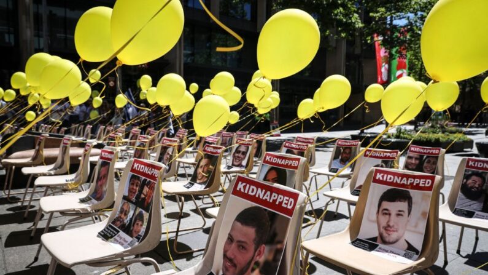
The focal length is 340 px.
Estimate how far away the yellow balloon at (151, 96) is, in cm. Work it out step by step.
Edges: (151, 87), (151, 104)
Real size ~ 33.9 cm
Size in the image = 104 - 87 = 17 px
Depth = focal length * real size / size in the image = 340 * 33.9 / 17 = 678.0 cm
